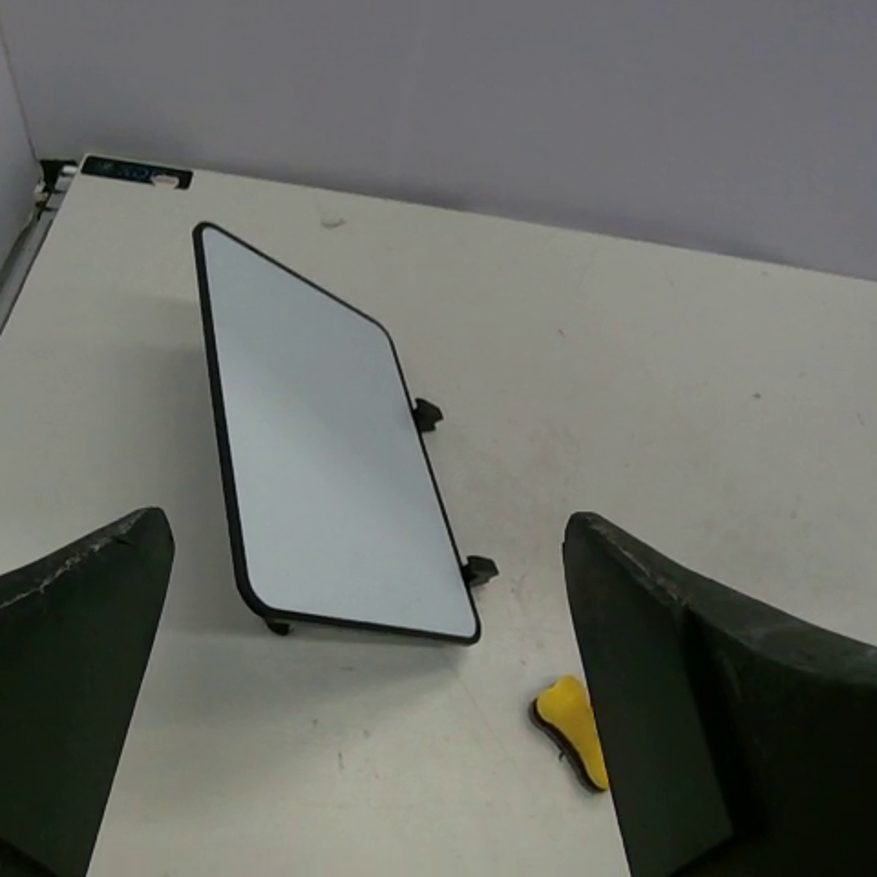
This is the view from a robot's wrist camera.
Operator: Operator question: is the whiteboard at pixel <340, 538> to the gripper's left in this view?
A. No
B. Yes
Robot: B
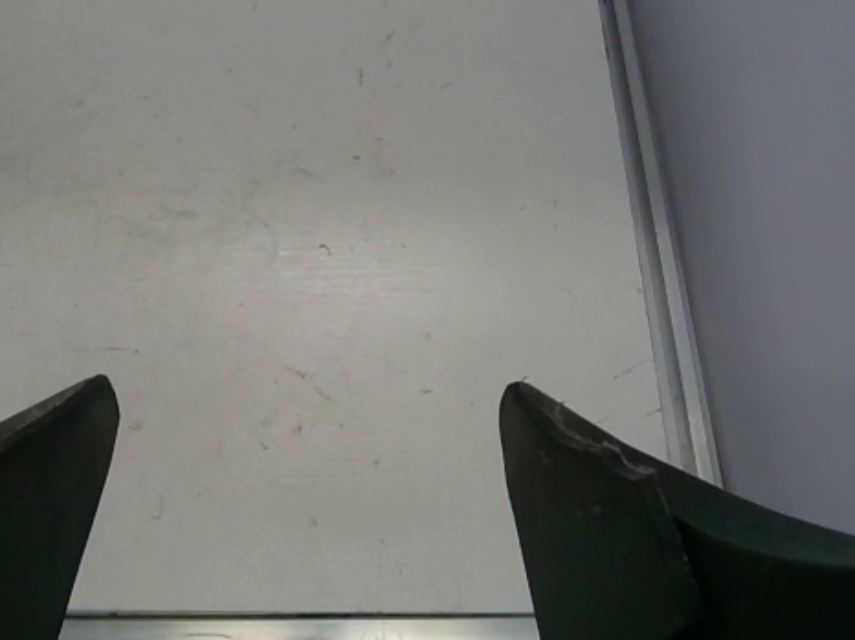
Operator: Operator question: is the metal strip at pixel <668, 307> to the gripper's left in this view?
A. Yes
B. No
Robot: B
